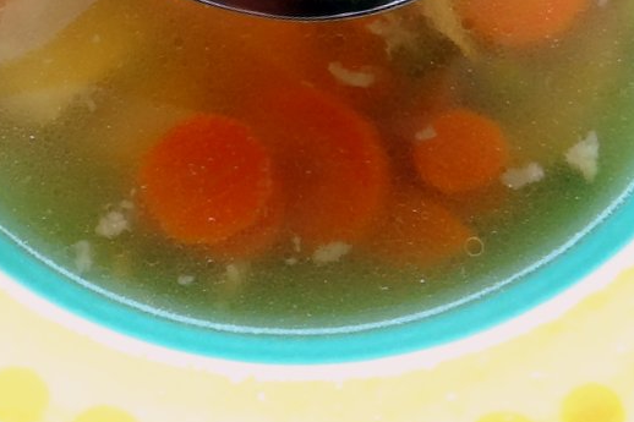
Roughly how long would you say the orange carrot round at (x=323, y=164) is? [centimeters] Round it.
Maybe 3cm.
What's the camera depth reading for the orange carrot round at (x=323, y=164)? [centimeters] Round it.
Roughly 27cm from the viewpoint.
